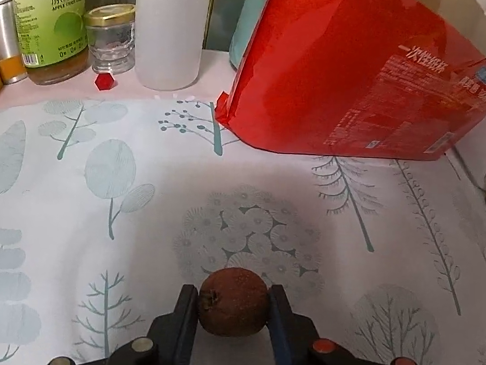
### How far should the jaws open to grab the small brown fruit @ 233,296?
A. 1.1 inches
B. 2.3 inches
A

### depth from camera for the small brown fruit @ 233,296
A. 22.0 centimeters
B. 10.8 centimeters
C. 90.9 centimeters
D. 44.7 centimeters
B

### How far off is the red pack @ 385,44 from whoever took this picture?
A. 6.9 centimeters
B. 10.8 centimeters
B

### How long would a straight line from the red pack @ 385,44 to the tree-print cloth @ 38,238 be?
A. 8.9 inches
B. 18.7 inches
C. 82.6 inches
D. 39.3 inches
A

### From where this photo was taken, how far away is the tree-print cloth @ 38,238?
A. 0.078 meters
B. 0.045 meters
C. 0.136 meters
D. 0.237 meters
C

